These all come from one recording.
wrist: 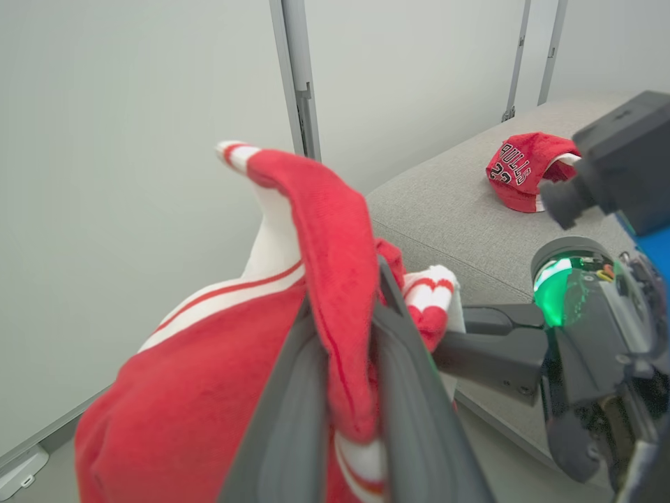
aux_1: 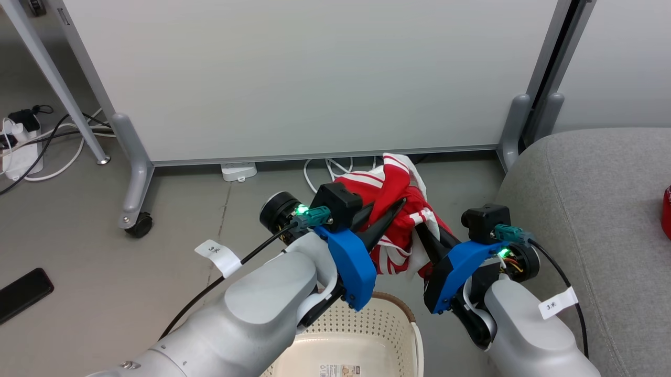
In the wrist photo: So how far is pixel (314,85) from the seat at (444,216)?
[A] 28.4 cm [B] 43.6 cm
B
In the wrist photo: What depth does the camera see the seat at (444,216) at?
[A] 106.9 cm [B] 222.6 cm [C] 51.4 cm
C
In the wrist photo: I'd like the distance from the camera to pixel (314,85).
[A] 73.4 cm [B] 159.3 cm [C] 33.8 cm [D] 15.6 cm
A
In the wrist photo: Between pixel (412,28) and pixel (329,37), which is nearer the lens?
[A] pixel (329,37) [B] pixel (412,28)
A
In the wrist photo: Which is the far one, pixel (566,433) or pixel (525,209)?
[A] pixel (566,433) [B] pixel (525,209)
B
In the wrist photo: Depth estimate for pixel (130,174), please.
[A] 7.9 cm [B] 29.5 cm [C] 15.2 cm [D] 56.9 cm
D
